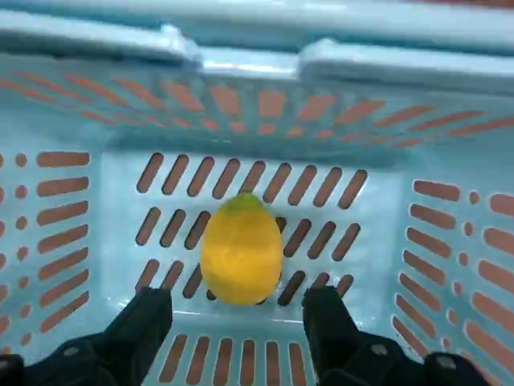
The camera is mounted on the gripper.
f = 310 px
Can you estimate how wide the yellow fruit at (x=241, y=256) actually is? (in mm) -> 62
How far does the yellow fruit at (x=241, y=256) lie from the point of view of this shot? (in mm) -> 221
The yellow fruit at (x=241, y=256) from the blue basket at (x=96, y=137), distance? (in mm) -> 149
